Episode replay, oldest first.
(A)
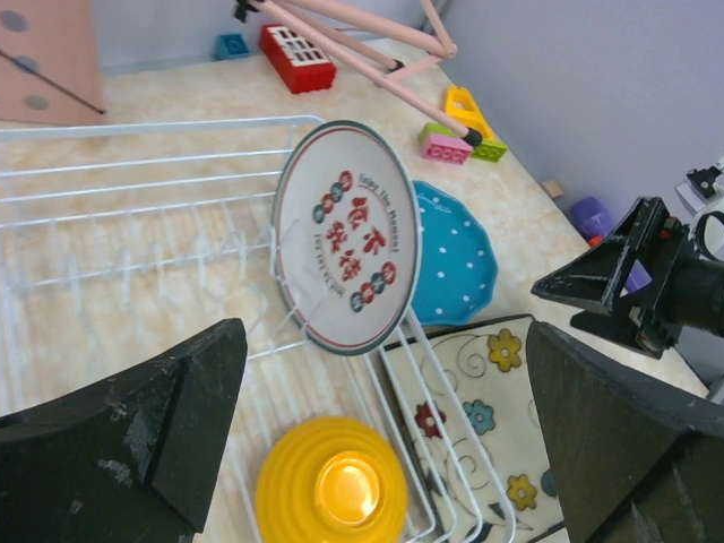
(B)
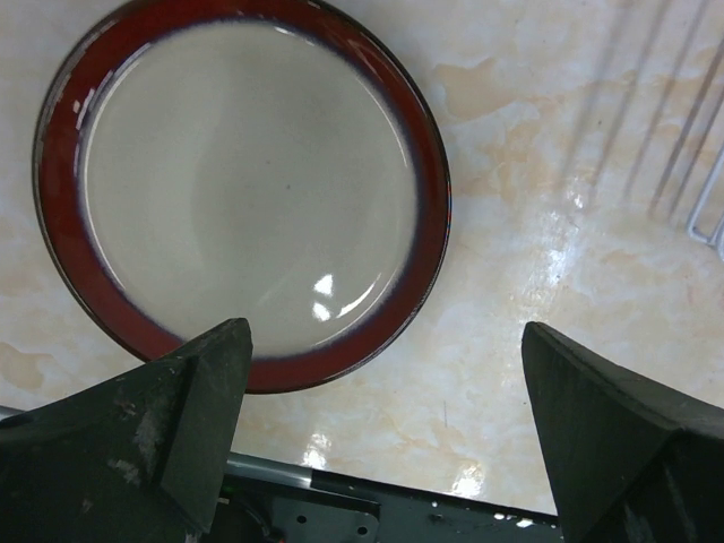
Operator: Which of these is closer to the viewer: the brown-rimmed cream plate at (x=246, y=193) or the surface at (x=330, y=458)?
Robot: The brown-rimmed cream plate at (x=246, y=193), it seems.
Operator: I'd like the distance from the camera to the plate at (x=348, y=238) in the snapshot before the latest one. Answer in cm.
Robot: I'd estimate 43.5cm.
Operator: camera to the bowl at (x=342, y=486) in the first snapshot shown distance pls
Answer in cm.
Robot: The bowl at (x=342, y=486) in the first snapshot shown sits about 35.7cm away.
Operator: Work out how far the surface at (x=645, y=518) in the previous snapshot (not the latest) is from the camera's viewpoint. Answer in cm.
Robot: Roughly 7.9cm.
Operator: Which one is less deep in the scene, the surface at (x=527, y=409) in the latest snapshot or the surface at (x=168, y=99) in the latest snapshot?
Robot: Closer: the surface at (x=168, y=99) in the latest snapshot
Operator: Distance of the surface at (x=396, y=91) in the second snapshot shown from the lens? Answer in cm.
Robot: Somewhere near 22.9cm.
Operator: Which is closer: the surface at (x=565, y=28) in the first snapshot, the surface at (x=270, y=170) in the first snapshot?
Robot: The surface at (x=270, y=170) in the first snapshot is closest.
